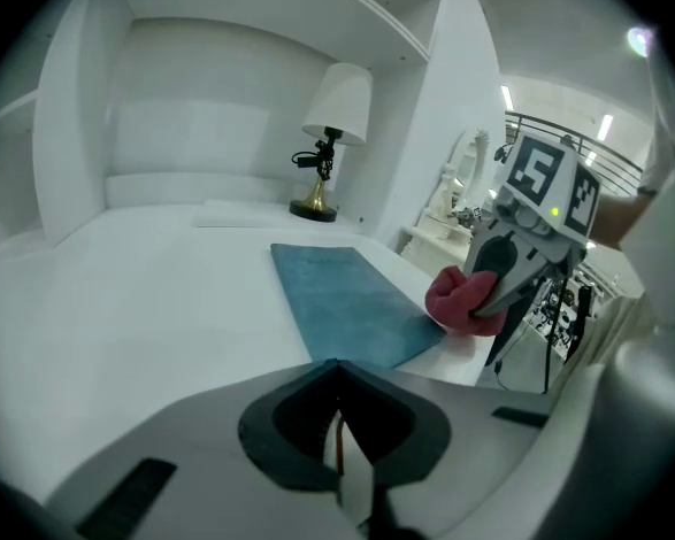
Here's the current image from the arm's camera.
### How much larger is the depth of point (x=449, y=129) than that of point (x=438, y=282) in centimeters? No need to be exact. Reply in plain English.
The additional distance from the camera to point (x=449, y=129), beyond point (x=438, y=282), is 42 cm.

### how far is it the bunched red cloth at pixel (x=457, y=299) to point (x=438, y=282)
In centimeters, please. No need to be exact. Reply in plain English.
The 3D distance between the bunched red cloth at pixel (x=457, y=299) and point (x=438, y=282) comes to 3 cm.

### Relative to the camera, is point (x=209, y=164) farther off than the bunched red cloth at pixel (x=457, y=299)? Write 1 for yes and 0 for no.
1

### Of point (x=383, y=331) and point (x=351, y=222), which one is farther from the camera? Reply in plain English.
Between point (x=351, y=222) and point (x=383, y=331), the object deeper in the scene is point (x=351, y=222).

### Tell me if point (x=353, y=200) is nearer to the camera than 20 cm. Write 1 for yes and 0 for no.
0

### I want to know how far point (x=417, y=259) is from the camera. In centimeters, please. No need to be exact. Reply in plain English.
The estimated depth of point (x=417, y=259) from the camera is 81 cm.

